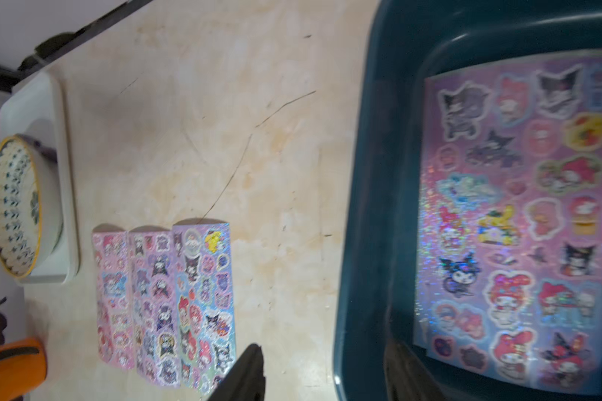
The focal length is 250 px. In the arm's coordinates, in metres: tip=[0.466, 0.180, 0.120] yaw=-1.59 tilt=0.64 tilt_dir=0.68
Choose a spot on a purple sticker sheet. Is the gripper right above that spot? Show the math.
Purple sticker sheet: at (516, 200)
Spot straight below the gripper: (375, 300)
Offset right in the image ≈ 0.077 m
Offset up in the image ≈ 0.059 m
Image right, in the arm's axes = (cos(yaw), sin(yaw)) = (cos(-1.59), sin(-1.59)) = (-0.019, -1.000)
Image up, in the arm's axes = (-sin(yaw), cos(yaw)) = (1.000, -0.019)
Move = offset right × image right + offset up × image up = 0.077 × (-0.019, -1.000) + 0.059 × (1.000, -0.019) = (0.058, -0.078) m
Target = tip + move = (0.466, 0.180) + (0.058, -0.078) = (0.524, 0.102) m
Length of the move = √(0.058² + (-0.078)²) = 0.097 m
Lined up (within 0.02 m)? 0.097 ≥ 0.02, so no
